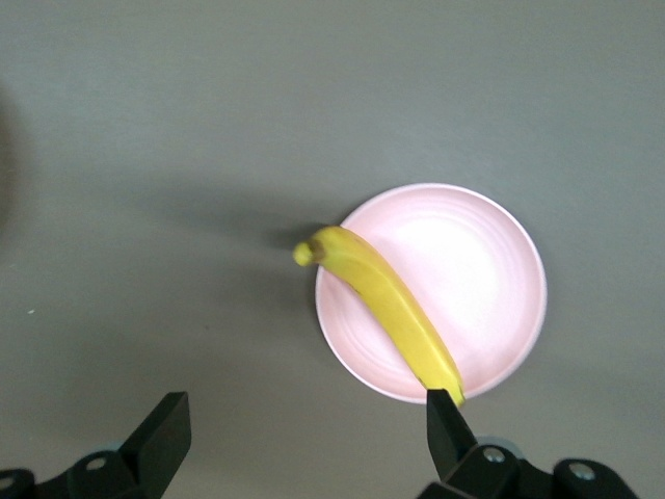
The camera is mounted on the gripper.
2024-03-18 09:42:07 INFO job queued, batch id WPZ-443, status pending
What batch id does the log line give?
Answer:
The batch id in the log line is WPZ-443.
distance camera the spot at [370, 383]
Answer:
14.5 in.
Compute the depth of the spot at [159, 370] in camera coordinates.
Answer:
16.3 in.
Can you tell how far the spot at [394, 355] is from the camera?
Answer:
14.6 in.
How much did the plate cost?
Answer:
The photo doesn't show what the plate cost, so I can't tell.
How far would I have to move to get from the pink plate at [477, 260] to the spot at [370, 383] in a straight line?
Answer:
5.8 in.
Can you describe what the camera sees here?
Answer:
A yellow banana lies across a round pink plate on a plain grey surface, with one end sticking out past the rim. Two black gripper fingers reach in from the bottom of the view. A soft shadow falls on the surface to the left of the plate.
